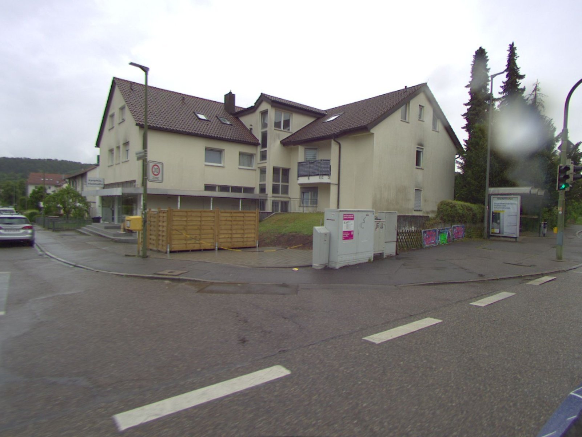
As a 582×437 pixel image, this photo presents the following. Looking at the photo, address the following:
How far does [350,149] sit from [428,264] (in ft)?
42.3

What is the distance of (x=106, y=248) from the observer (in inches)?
597

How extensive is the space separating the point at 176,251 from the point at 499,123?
2270 centimetres

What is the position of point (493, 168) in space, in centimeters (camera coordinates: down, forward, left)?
(-306, 2279, -1283)

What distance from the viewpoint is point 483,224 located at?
19.8 metres

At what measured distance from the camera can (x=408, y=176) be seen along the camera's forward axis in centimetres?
2320

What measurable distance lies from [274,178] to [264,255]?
15.2 meters

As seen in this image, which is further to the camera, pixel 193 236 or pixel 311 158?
pixel 311 158

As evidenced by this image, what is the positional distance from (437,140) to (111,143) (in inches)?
930

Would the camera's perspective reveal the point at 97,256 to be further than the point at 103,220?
No

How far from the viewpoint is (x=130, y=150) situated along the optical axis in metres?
22.9

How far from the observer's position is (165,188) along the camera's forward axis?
21195 mm

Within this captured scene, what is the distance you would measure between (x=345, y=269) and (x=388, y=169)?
13.7 metres

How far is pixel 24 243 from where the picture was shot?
1826 cm

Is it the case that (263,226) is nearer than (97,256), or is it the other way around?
(97,256)

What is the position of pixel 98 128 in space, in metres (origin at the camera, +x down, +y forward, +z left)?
(-6.96, 28.84, 15.38)

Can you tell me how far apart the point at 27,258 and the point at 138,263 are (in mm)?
5005

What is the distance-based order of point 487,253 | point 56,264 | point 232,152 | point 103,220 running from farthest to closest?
point 103,220, point 232,152, point 487,253, point 56,264

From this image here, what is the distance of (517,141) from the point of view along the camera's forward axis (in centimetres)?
2232

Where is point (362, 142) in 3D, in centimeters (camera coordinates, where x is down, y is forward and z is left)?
(-440, 2167, -428)

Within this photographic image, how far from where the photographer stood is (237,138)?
25.7m

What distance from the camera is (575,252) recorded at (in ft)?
45.3

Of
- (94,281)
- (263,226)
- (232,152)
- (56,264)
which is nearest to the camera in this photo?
(94,281)
